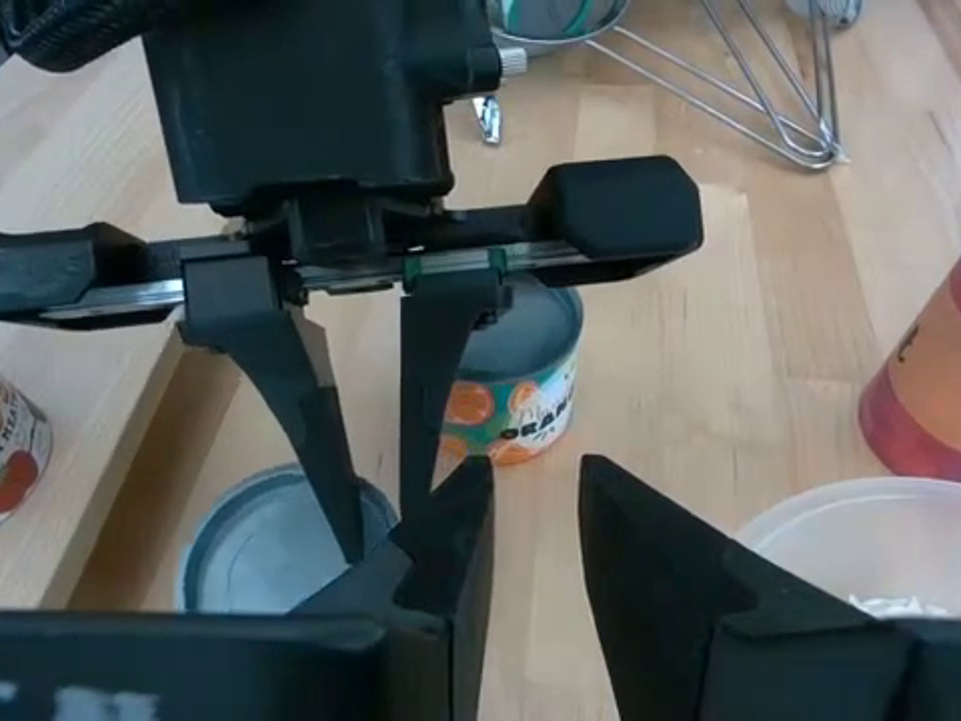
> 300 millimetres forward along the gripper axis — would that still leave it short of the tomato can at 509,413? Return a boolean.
false
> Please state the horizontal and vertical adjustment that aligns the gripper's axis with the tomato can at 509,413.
right: 3 millimetres / down: 40 millimetres
